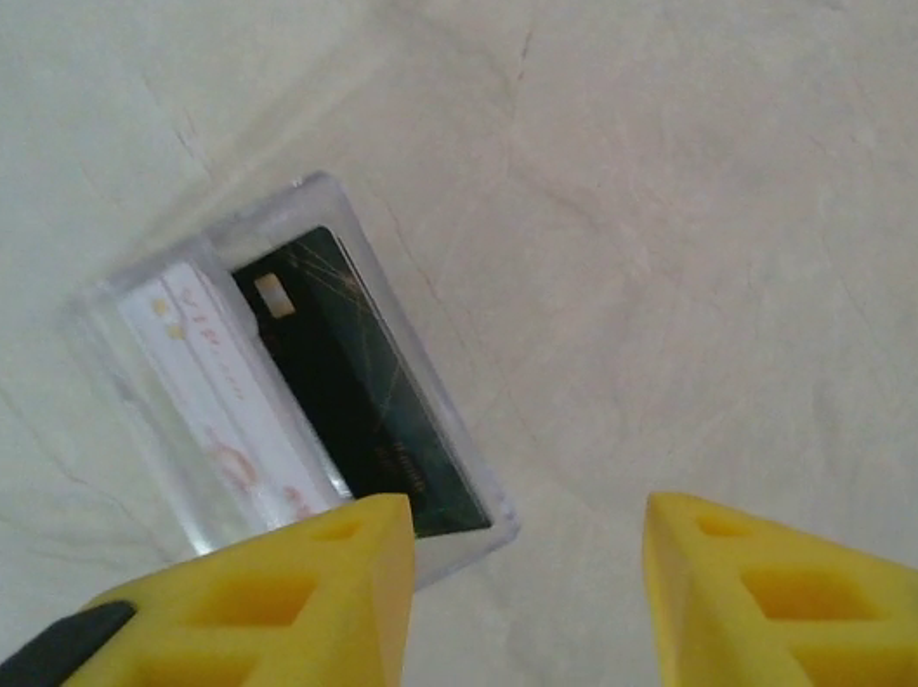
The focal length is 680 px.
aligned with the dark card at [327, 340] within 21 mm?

No.

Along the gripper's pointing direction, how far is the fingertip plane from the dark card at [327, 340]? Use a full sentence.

The forward distance from the fingertips along the tool axis to the dark card at [327, 340] is 7.3 cm.

